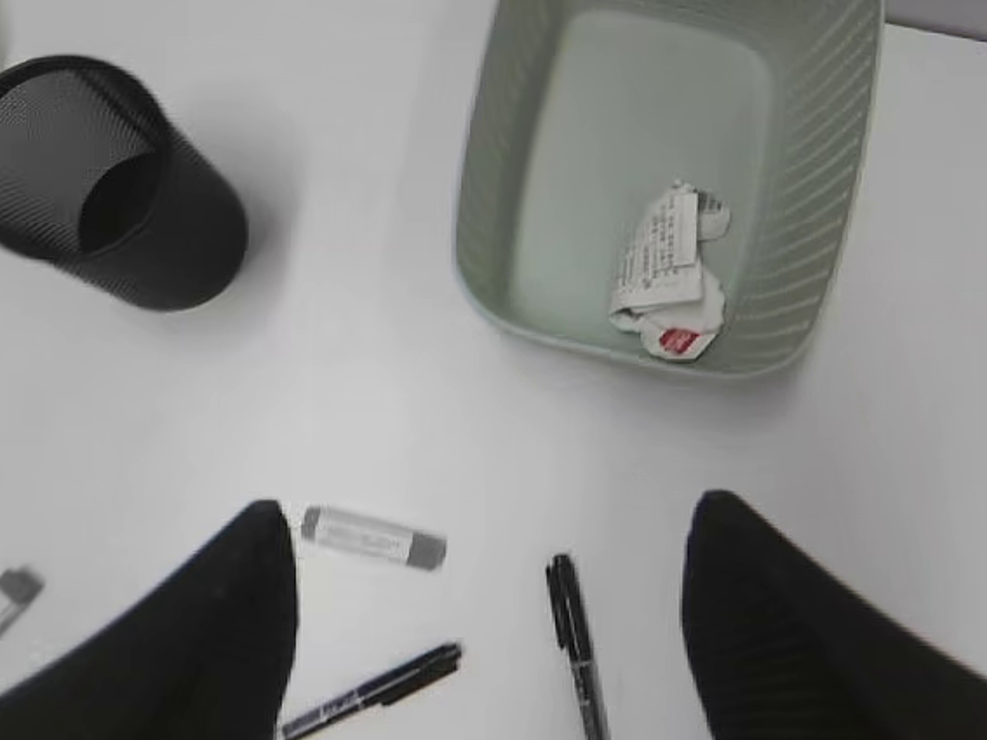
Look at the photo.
the pen at [571, 625] relative to the jaws, all three axes please
Answer:
3.8 centimeters to the right; 18.9 centimeters down; 21.1 centimeters forward
